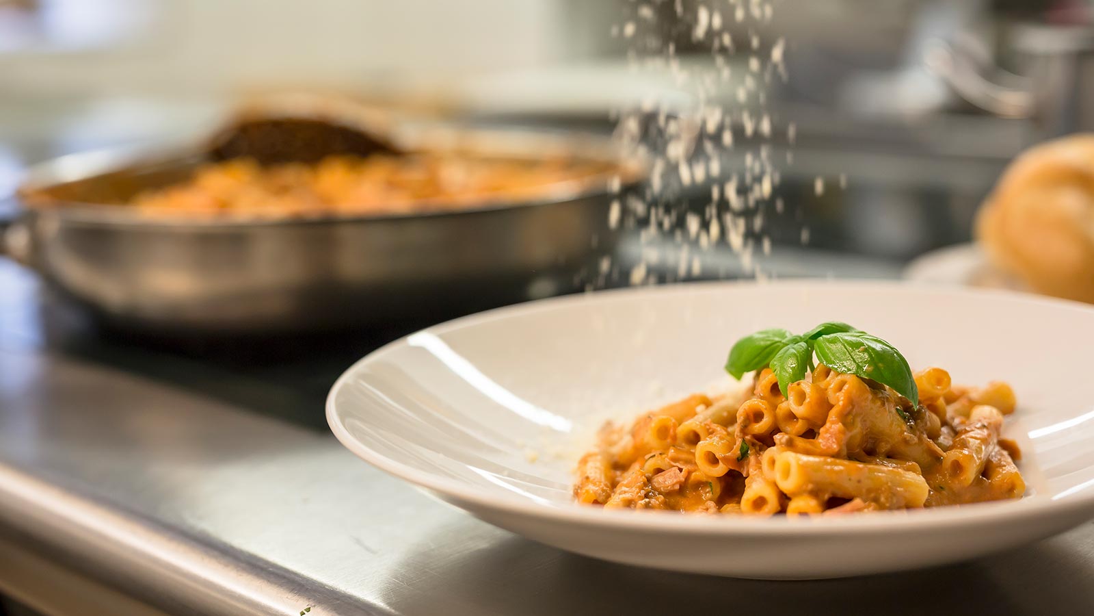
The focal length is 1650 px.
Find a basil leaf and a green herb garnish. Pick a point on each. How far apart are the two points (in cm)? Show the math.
Basil leaf: at (868, 361), depth ≈ 50.6 cm
Green herb garnish: at (829, 352), depth ≈ 51.6 cm
Gap across the image ≈ 1.1 cm
Depth gap = 51.6 - 50.6 = 1.0 cm
Straight-line distance = sqrt(gap across the image^2 + depth gap^2) = sqrt(1.1^2 + 1.0^2) = 1.5 cm
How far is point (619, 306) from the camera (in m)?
0.67
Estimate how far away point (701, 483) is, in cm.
52.9
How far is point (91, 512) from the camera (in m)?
0.63
